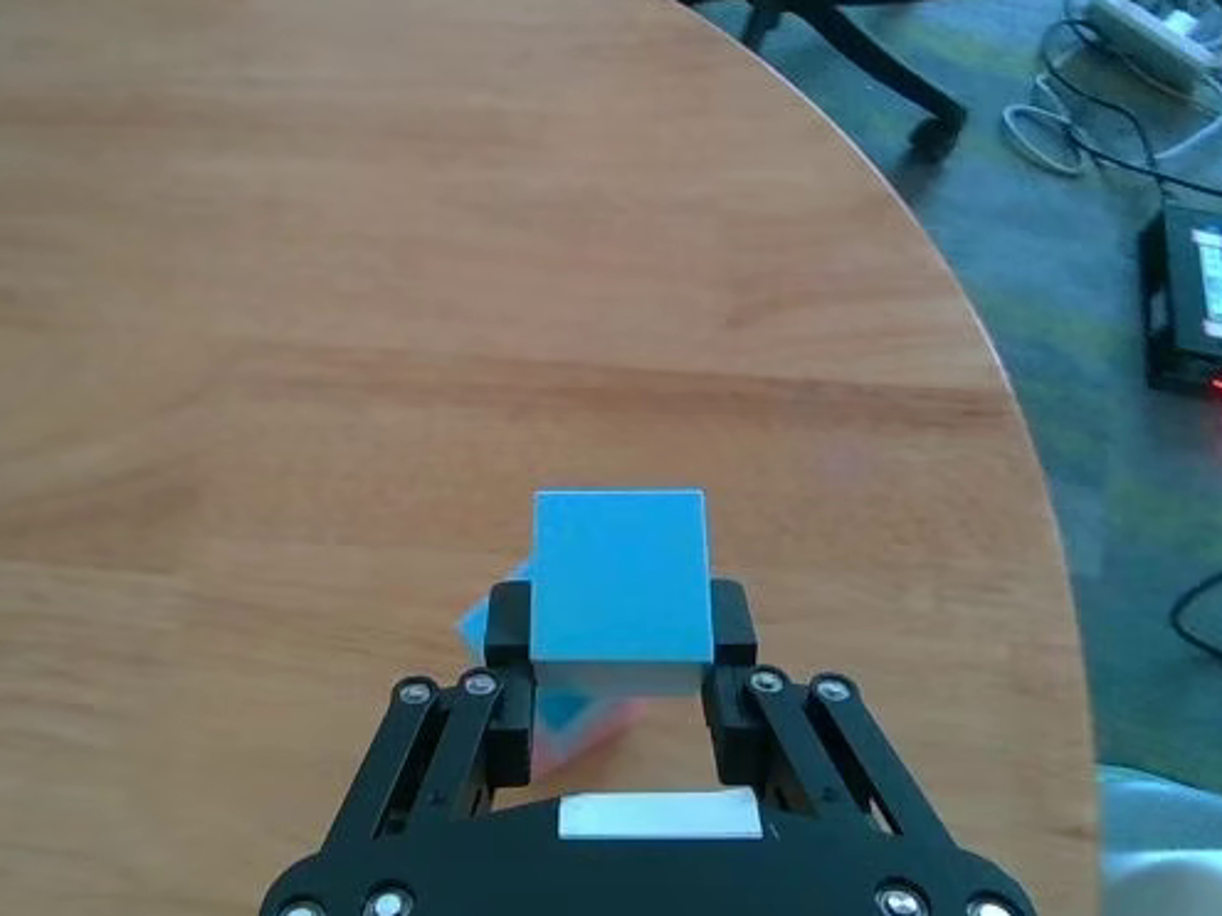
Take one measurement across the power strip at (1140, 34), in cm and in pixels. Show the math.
Actual span ≈ 18.9 cm
Opposite edges: (1089, 0), (1202, 76)
Span in the image = √((1202 − 1089)² + (76 − 0)²) = 136 px
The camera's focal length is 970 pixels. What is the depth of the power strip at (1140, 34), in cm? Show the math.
Distance from the camera = focal length × actual span / span in the image = 970 × 18.9 / 136 = 134.8 cm
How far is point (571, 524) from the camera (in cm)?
17.1
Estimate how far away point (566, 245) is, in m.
0.319
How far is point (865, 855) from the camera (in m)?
0.101
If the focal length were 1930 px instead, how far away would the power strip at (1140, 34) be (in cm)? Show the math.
Distance from the camera = focal length × actual span / span in the image = 1930 × 18.9 / 136 = 268.2 cm
